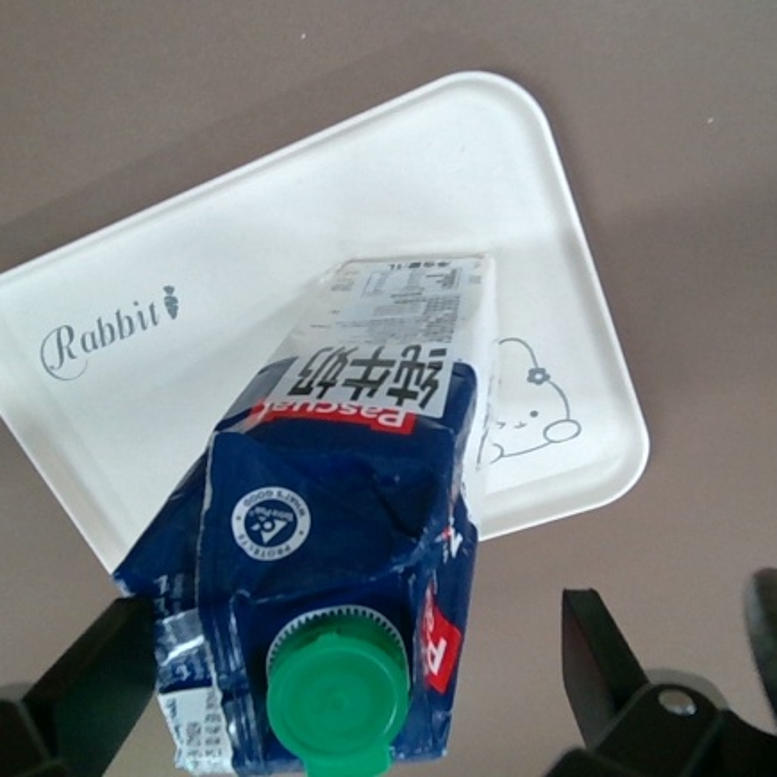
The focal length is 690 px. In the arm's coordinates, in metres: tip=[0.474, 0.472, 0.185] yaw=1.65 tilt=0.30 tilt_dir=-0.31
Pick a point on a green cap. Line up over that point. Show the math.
Green cap: pixel (338, 693)
Spot straight below the gripper: (359, 602)
Gap right in the picture ≈ 0.002 m
Gap up in the picture ≈ 0.013 m, after correcting for the viewing angle (in raw pixels, the point is below the landing spot)
Picture right, in the arm's axes = (cos(yaw), sin(yaw)) = (cos(1.65), sin(1.65)) = (-0.079, 0.997)
Picture up, in the arm's axes = (-sin(yaw), cos(yaw)) = (-0.997, -0.079)
Move = gap right × picture right + gap up × picture up = 0.002 × (-0.079, 0.997) + 0.013 × (-0.997, -0.079) = (-0.013, 0.001) m
Target = tip + move = (0.474, 0.472) + (-0.013, 0.001) = (0.461, 0.473) m
Length of the move = √((-0.013)² + 0.001²) = 0.013 m
Lined up before moving (within 0.02 m)? 0.013 < 0.02, so yes
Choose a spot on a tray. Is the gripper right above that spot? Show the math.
Tray: pixel (188, 293)
Spot straight below the gripper: (359, 602)
Gap right in the picture ≈ -0.113 m
Gap up in the picture ≈ 0.018 m
Picture right, in the arm's axes = (cos(yaw), sin(yaw)) = (cos(1.65), sin(1.65)) = (-0.079, 0.997)
Picture up, in the arm's axes = (-sin(yaw), cos(yaw)) = (-0.997, -0.079)
Move = gap right × picture right + gap up × picture up = -0.113 × (-0.079, 0.997) + 0.018 × (-0.997, -0.079) = (-0.009, -0.114) m
Target = tip + move = (0.474, 0.472) + (-0.009, -0.114) = (0.465, 0.358) m
Length of the move = √((-0.009)² + (-0.114)²) = 0.114 m
Lined up (within 0.02 m)? 0.114 ≥ 0.02, so no
